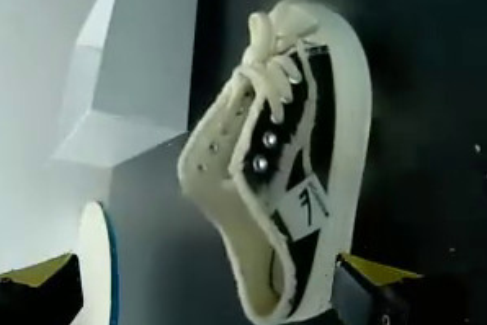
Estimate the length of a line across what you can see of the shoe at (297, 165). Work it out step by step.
True size ≈ 13.4 cm
Edge pixels: (186, 146), (361, 177)
Size in pixels = sqrt((361 - 186)^2 + (177 - 146)^2) = 178 px
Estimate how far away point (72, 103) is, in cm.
76.2
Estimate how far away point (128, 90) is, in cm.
45.4
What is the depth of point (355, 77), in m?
0.235
